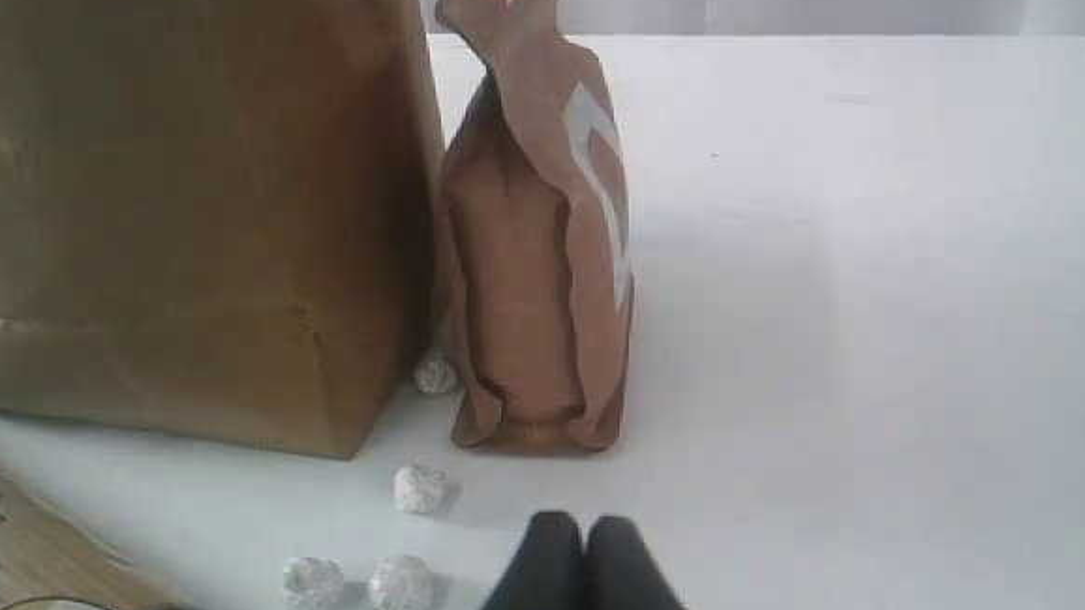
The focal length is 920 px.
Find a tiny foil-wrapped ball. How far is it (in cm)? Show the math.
Location: (402, 582)
Endpoints: (368, 586), (434, 586)
Span in pixels = 434 - 368 = 66 px
Actual span ≈ 2.2 cm
Distance from the camera = focal length * actual span / span in pixels = 920 * 2.2 / 66 = 30.7 cm
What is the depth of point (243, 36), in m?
0.273
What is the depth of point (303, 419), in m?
0.368
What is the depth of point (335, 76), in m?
0.313
